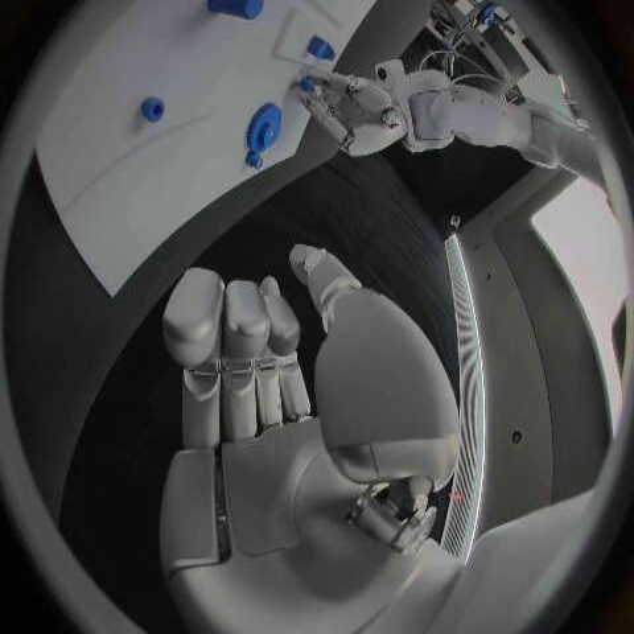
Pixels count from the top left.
the spot at pixel column 210, row 182 depth estimate = 184 mm
the spot at pixel column 242, row 190 depth estimate = 293 mm
the spot at pixel column 247, row 130 depth estimate = 173 mm
the spot at pixel column 246, row 169 depth estimate = 235 mm
the spot at pixel column 211, row 140 depth estimate = 138 mm
the spot at pixel column 185, row 144 depth estimate = 112 mm
